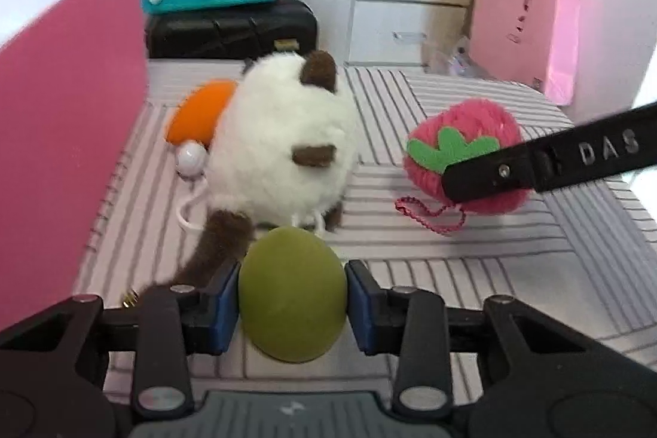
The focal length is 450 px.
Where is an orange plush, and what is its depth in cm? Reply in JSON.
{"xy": [195, 119], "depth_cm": 24.2}
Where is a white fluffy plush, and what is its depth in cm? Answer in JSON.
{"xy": [275, 114], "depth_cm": 18.8}
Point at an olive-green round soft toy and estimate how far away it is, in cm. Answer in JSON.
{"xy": [292, 287], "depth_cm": 13.0}
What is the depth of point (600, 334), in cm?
16.8
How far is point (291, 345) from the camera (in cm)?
13.3
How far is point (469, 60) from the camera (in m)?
1.081
